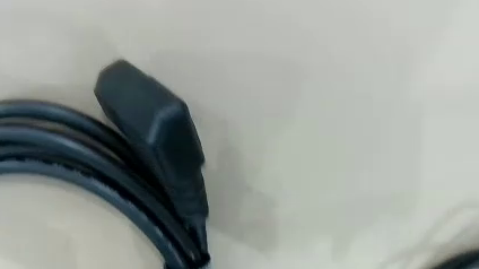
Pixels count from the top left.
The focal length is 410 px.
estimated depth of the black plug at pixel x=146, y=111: 11 centimeters
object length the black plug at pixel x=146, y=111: 5 centimeters
